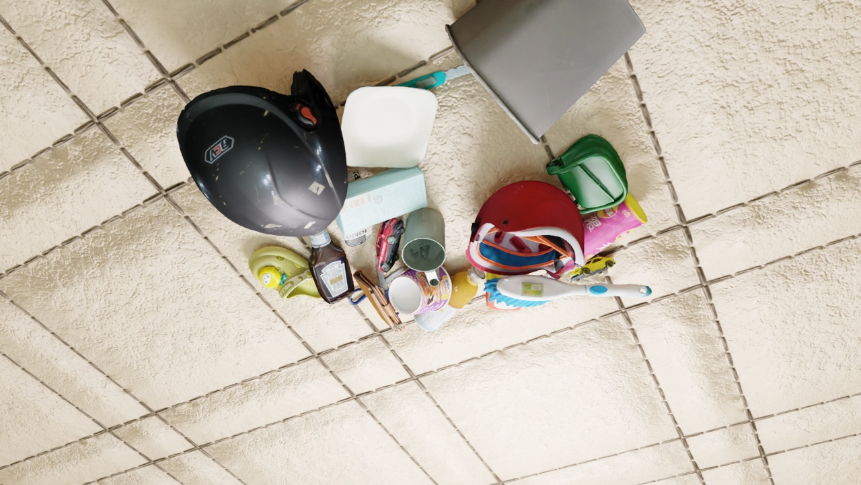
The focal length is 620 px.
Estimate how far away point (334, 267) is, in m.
1.24
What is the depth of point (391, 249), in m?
1.23
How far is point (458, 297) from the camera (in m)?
1.29
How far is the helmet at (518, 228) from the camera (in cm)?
115.2
